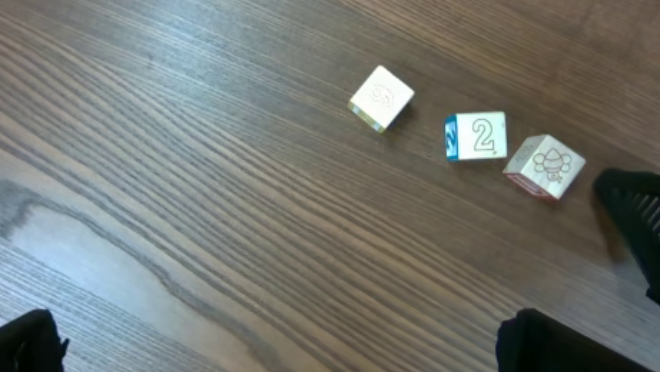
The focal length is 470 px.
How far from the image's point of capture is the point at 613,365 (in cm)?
7.4

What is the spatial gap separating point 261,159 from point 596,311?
251 mm

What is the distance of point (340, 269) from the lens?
0.33 metres

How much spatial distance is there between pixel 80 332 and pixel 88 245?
2.53 inches

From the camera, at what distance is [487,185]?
0.33m

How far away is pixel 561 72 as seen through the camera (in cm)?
33.1

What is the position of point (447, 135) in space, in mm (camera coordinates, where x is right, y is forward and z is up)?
(78, 319, 34)

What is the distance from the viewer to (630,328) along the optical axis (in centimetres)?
33.3

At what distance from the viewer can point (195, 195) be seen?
327 mm

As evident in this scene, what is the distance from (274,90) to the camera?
327 millimetres

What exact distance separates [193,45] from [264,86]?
60 millimetres

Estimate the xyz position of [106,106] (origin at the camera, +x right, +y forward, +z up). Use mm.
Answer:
(-164, 325, 58)

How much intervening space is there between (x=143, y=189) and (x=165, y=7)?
13.4 cm

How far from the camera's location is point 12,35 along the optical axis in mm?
323

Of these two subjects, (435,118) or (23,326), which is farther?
(435,118)

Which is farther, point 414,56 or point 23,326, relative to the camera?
point 414,56

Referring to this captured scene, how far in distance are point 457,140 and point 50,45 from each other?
29.8 centimetres

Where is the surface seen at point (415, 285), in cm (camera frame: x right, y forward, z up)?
(5.9, 33.0, -6.9)

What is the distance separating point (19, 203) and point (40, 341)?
29.8 centimetres

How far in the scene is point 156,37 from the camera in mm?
325
